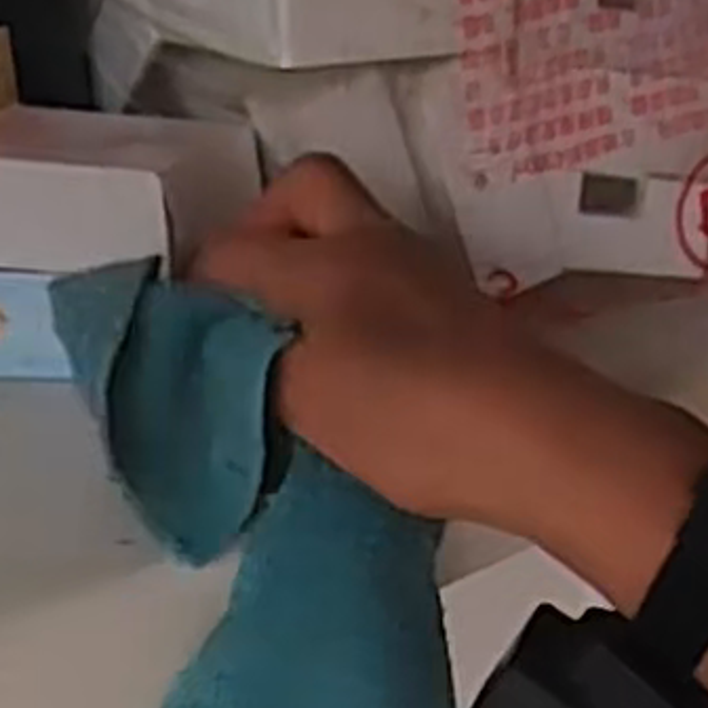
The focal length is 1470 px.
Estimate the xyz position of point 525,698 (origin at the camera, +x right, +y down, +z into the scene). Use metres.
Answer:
(0.042, 0.084, 0.351)

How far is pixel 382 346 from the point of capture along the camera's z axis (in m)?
0.368

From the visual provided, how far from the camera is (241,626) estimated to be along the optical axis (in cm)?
37.0

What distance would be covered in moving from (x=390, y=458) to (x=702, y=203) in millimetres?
208

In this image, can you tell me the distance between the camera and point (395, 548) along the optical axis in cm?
38.3

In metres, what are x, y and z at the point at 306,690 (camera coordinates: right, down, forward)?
(-0.012, 0.085, 0.369)

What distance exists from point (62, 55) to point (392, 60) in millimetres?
152

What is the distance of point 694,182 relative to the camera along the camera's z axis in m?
0.521

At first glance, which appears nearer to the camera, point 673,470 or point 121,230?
point 673,470

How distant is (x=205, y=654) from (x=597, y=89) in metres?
0.244

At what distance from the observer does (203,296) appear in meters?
0.406

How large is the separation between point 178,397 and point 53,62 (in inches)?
7.91

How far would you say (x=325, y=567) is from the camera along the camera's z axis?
0.373 metres

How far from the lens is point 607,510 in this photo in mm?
340

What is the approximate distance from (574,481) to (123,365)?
12.4 cm

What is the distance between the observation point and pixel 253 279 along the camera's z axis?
0.408m

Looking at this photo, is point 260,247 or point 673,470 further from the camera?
point 260,247

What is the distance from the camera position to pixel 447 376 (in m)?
0.358

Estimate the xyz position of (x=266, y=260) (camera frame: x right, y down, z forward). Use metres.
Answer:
(-0.024, -0.025, 0.412)

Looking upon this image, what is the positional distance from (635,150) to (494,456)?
0.648ft
